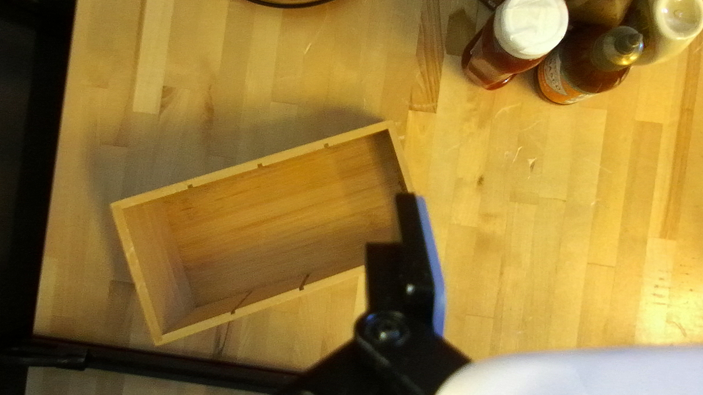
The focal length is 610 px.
Pick the farther one: the condiment bottles near [514, 30] or the surface at [187, 89].
Answer:
the surface at [187, 89]
how far is it the condiment bottles near [514, 30] to the surface at [584, 41]
Answer:
6.8 cm
Say which is more distant from the camera: the surface at [530, 178] or the surface at [584, 41].
Answer:
the surface at [530, 178]
How far is the surface at [506, 92] from where the picture was taken?
Answer:
61.0 cm
